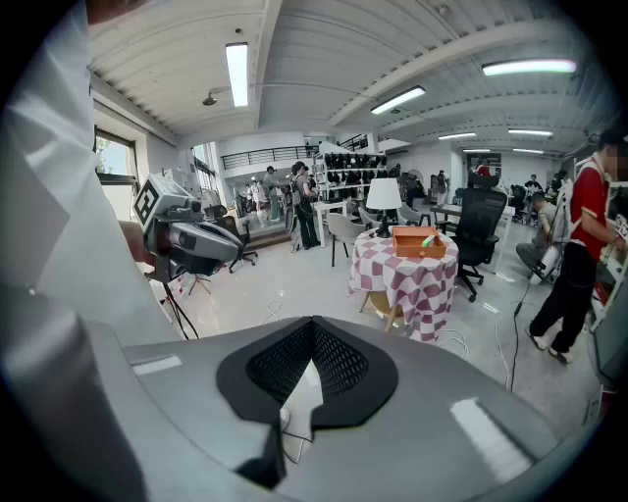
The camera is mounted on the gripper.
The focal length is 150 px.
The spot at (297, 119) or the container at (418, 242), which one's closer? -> container at (418, 242)
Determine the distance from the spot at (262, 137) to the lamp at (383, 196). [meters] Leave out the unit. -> 5.39
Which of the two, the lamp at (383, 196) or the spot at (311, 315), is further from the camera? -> spot at (311, 315)
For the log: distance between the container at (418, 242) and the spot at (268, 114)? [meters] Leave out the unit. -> 3.76
